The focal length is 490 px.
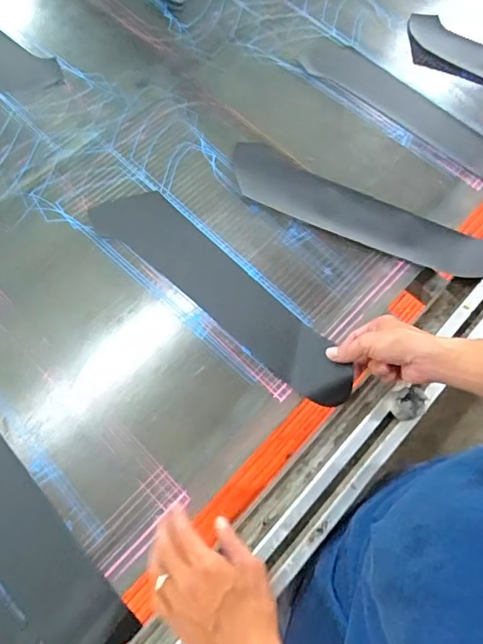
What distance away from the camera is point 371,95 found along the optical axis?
881mm

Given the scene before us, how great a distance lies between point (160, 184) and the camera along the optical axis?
77.6 cm

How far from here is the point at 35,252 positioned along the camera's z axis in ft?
2.322

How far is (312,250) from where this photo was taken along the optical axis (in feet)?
2.482

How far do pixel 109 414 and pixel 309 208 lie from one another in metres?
0.430

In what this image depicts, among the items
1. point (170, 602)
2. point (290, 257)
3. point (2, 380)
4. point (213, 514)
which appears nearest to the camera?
point (170, 602)

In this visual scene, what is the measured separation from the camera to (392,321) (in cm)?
63.2

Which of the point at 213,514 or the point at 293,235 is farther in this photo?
the point at 213,514

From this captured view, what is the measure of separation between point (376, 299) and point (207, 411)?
0.303m

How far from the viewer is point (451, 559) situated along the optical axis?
327 mm

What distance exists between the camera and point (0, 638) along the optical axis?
1.754ft

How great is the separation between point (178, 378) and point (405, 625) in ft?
1.321

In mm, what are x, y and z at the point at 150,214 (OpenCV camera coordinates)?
(-144, -170, 751)

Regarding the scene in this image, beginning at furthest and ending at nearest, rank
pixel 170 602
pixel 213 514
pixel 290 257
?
pixel 213 514 > pixel 290 257 > pixel 170 602

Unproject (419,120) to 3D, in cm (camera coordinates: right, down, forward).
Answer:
(31.0, -35.8, 87.9)

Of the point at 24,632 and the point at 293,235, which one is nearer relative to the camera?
the point at 24,632

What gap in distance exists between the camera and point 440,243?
768 millimetres

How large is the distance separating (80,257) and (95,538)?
1.258 ft

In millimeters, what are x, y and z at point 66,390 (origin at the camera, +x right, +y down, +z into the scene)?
(-234, 89, 639)

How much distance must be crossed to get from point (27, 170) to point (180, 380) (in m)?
0.436

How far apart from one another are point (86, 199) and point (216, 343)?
31.2cm

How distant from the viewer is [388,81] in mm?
911

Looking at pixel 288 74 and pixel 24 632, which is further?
pixel 288 74
